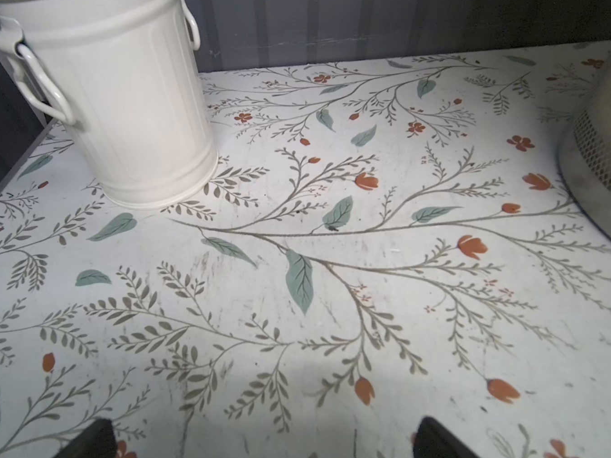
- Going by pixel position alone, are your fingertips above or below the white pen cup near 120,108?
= below
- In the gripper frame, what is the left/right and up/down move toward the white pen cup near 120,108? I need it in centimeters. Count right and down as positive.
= (-7.6, -8.3)
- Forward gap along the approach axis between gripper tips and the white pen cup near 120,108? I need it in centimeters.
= 11.7
